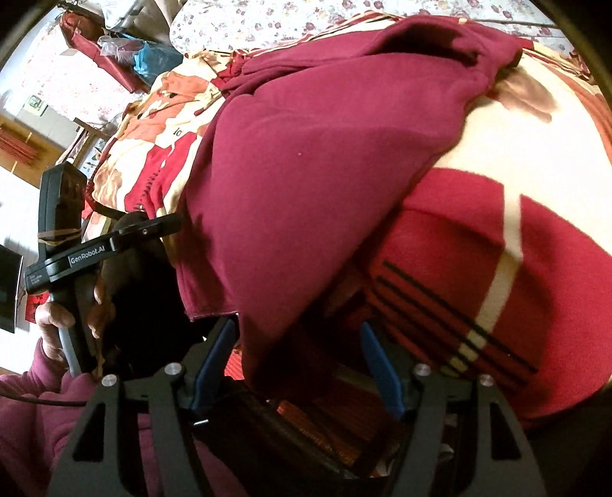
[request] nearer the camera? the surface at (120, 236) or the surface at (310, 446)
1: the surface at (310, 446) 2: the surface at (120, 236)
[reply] 2
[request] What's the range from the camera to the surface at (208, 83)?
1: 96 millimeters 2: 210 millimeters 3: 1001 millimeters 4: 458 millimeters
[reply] 4
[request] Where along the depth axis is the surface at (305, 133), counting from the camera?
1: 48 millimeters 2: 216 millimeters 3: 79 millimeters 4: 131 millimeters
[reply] 4
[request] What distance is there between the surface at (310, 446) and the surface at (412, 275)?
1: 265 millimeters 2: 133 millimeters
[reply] 1
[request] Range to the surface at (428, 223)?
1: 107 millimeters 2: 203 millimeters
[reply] 1
